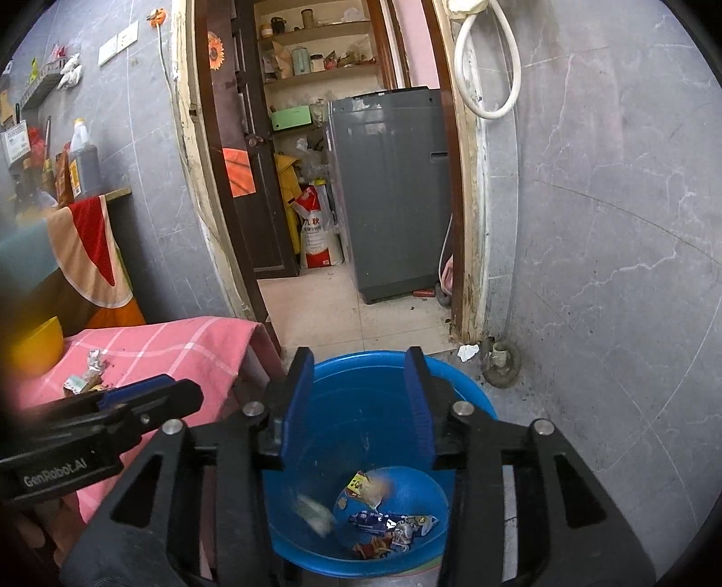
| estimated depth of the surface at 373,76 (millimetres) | 1508 |
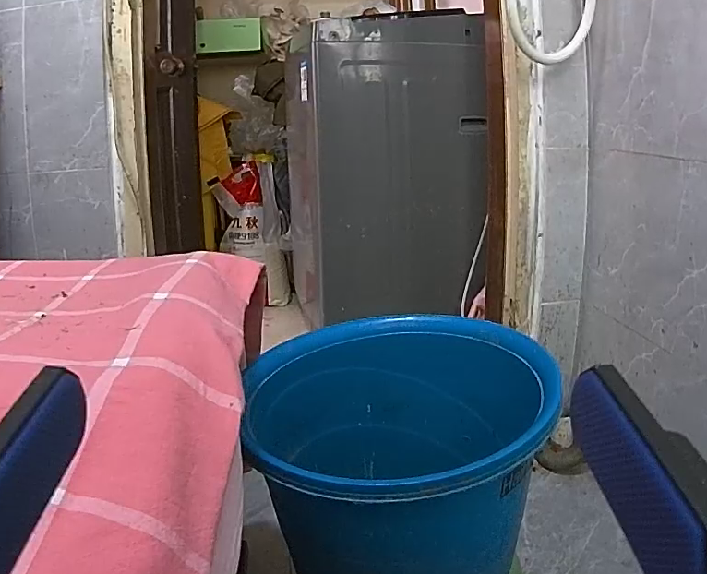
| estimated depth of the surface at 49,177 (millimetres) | 848 |
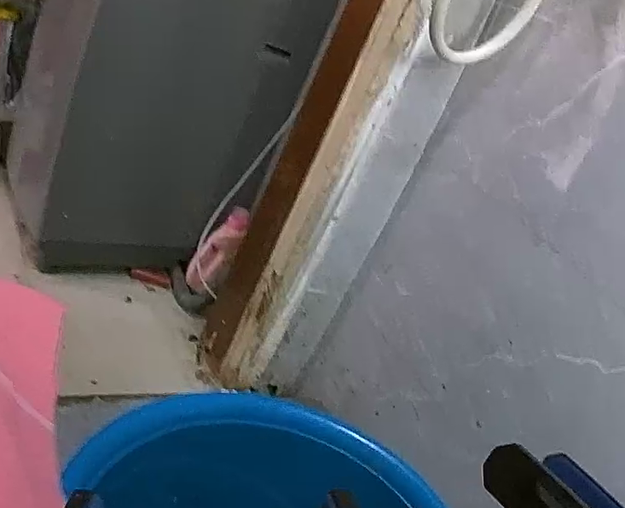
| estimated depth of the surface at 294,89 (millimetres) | 1120 |
